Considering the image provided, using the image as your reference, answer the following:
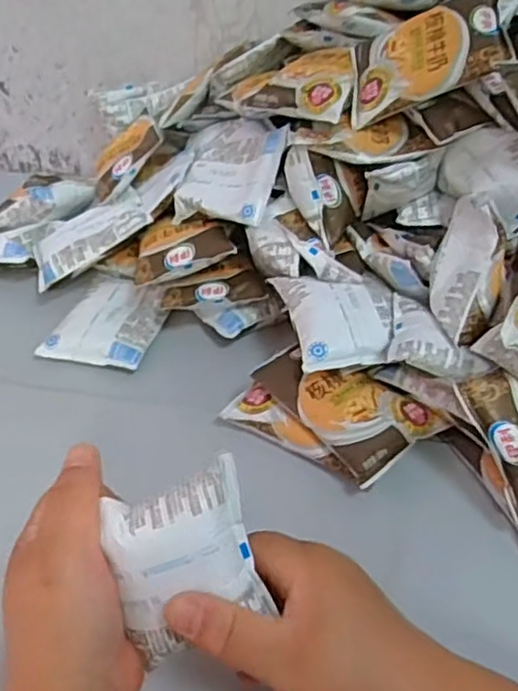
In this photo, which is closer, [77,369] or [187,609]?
[187,609]

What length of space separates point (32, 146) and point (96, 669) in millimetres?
746

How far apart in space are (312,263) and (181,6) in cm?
38.6

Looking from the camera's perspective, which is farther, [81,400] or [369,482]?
[81,400]

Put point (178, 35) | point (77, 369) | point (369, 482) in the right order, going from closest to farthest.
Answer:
point (369, 482) → point (77, 369) → point (178, 35)

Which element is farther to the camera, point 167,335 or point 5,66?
point 5,66

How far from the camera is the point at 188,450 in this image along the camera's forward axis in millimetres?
532

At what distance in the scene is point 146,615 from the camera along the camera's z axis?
1.100ft

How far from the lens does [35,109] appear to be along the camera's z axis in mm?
865

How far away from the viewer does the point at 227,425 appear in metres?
0.540

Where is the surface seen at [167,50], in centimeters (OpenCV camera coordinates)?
(-10.8, -34.6, 78.4)

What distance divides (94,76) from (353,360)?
0.535m

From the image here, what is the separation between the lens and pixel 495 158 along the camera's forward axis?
0.508m

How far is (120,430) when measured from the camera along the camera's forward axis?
549mm

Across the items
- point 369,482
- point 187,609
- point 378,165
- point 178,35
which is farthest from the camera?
point 178,35

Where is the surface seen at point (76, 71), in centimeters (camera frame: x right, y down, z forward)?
(-22.6, -33.8, 82.5)

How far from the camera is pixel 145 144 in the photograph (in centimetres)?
70.8

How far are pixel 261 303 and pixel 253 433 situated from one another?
151 mm

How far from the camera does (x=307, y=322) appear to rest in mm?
536

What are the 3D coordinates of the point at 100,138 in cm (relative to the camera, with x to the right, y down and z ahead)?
(-20.7, -26.9, 87.4)

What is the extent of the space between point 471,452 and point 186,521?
0.846 ft

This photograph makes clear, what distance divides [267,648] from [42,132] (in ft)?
2.496

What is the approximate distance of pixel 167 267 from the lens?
62.1cm
